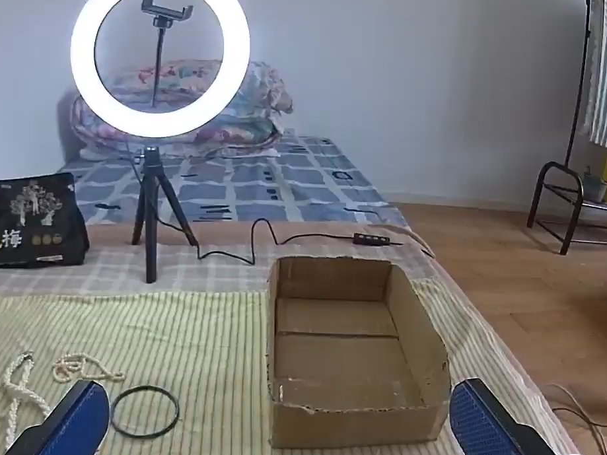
| true width of the cardboard box located at (359, 366) | 194 mm. |
